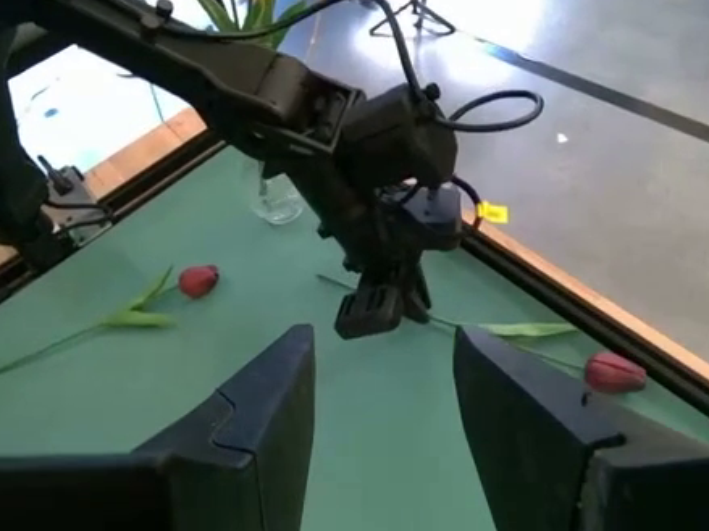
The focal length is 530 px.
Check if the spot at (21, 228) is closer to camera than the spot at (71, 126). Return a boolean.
True
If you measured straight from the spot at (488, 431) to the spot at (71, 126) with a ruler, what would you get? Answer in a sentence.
Measured point to point, the spot at (488, 431) and the spot at (71, 126) are 285.2 centimeters apart.
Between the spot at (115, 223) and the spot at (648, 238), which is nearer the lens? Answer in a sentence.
Comparing the spot at (648, 238) and the spot at (115, 223), the smaller distance from the camera belongs to the spot at (115, 223).
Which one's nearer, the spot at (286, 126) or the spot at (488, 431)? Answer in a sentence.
Measured from the camera, the closer of the spot at (286, 126) and the spot at (488, 431) is the spot at (488, 431).
